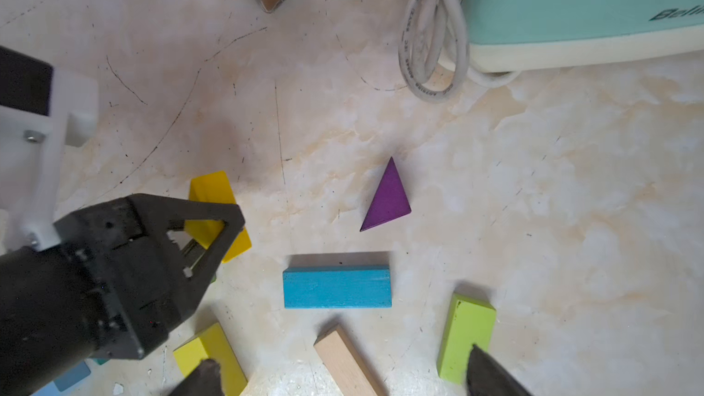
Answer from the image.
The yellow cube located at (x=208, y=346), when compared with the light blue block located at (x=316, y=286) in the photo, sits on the left.
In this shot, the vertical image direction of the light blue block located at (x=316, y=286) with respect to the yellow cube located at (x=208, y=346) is up.
